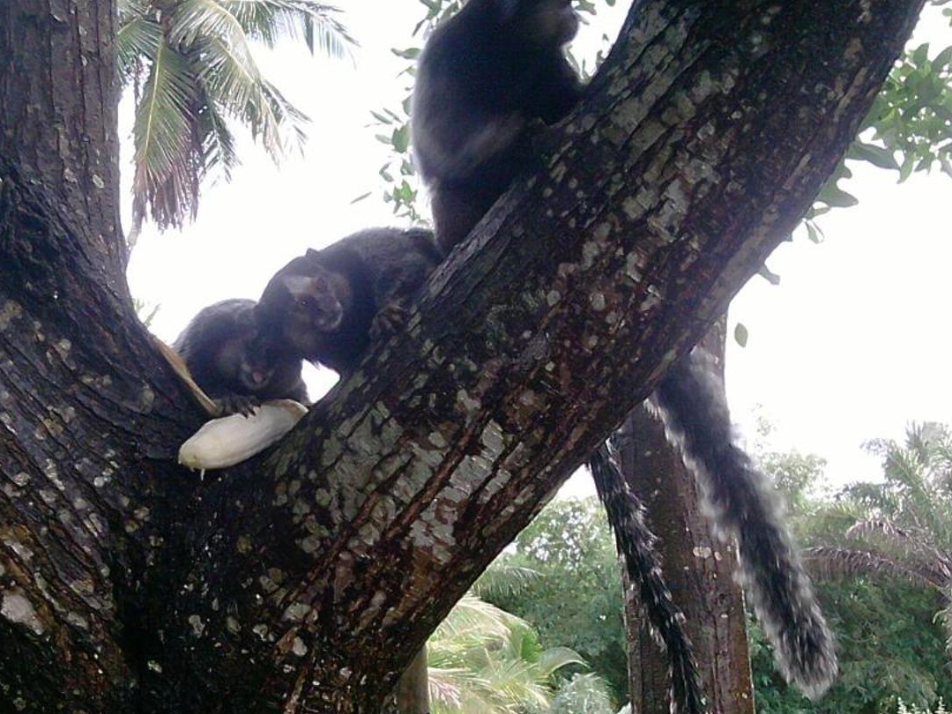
The picture puts the black marmoset @ (462, 181) at a depth of 88 cm.
